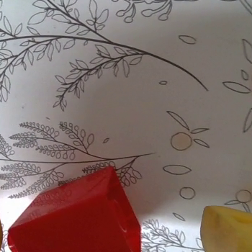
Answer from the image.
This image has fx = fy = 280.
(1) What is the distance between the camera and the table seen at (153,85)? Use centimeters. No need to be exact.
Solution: Roughly 12 cm.
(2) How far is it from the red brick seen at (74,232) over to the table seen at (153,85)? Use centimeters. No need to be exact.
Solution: Roughly 6 cm.
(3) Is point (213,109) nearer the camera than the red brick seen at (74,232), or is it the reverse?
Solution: The red brick seen at (74,232).
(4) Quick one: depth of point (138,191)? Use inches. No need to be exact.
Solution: Roughly 5 in.
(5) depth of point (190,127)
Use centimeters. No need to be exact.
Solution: Roughly 12 cm.
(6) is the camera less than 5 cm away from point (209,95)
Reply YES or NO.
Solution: NO.
